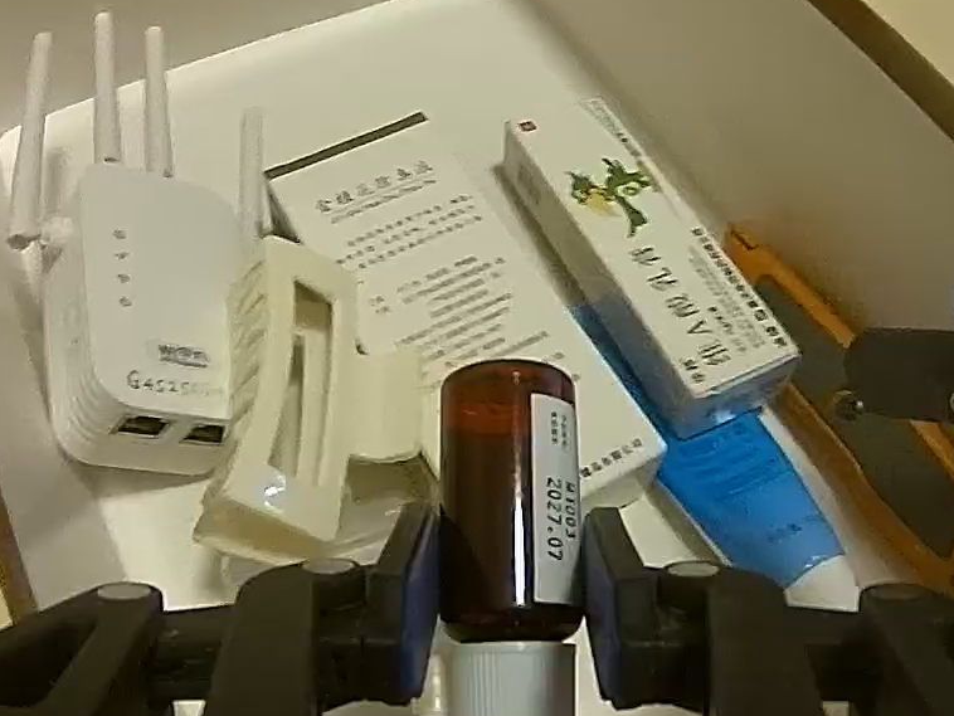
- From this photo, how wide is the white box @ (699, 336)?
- 0.045 m
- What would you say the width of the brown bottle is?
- 0.021 m
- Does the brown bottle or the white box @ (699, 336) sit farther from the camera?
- the white box
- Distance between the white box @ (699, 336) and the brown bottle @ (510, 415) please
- 0.136 m
